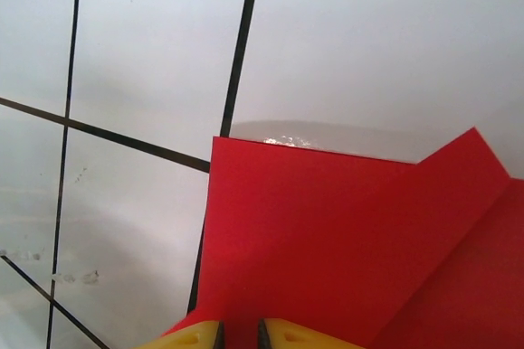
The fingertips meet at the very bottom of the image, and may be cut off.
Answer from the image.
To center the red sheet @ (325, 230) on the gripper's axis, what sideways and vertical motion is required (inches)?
Shift 0.9 inches to the right and 0.9 inches up.

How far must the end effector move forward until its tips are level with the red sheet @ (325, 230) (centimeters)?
1.6 centimeters from the fingertips.

